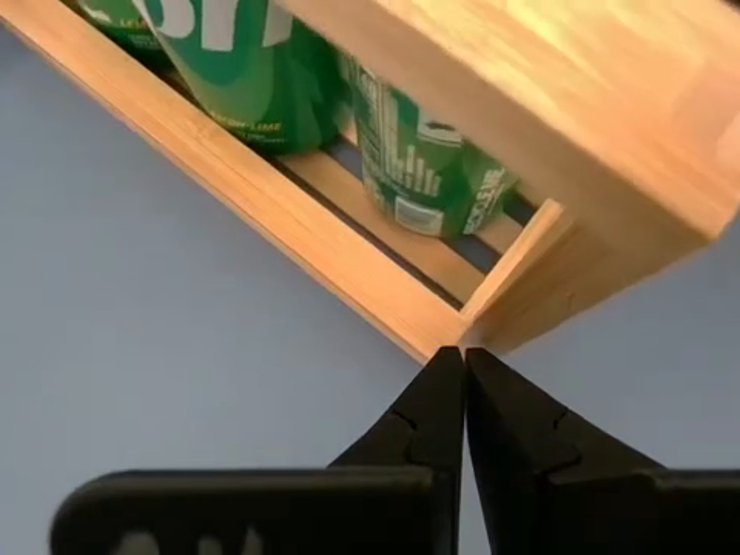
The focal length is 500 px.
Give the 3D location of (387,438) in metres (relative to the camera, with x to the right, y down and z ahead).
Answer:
(0.002, 0.021, 0.065)

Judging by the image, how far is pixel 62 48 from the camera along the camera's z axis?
19.5 cm

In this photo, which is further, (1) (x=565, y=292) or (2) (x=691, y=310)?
(2) (x=691, y=310)

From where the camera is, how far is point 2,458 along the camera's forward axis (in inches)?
7.52

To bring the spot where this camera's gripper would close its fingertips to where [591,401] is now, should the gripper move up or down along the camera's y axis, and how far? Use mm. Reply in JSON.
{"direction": "down", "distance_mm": 29}

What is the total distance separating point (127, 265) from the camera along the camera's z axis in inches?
8.19

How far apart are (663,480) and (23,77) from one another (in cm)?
28.1

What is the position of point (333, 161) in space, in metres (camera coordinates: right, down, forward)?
(-0.014, -0.047, 0.205)

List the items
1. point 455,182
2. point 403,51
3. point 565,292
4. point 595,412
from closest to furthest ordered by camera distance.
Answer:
point 403,51 → point 565,292 → point 455,182 → point 595,412

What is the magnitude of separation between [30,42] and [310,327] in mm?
149

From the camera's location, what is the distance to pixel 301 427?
0.623 feet

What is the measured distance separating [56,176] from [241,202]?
0.313 ft

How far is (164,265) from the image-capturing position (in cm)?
20.7

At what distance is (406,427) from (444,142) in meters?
0.079

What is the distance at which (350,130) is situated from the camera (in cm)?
20.5

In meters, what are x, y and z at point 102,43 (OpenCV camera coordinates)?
(-0.099, -0.087, 0.195)

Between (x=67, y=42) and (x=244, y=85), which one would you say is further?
(x=67, y=42)

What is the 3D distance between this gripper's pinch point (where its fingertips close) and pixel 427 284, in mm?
88

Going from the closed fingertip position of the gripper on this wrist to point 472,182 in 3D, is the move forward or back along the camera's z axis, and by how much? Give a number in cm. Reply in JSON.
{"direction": "forward", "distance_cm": 3.8}

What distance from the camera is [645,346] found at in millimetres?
194

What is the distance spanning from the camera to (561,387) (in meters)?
0.191

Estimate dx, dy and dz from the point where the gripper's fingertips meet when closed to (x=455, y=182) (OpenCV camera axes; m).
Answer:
(0.005, -0.048, 0.037)

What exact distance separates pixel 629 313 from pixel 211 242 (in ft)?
0.572

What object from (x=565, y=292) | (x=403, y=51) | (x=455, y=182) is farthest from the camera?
(x=455, y=182)

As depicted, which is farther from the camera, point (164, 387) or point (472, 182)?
point (164, 387)

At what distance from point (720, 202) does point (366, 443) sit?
0.049 meters

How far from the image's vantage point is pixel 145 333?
201mm
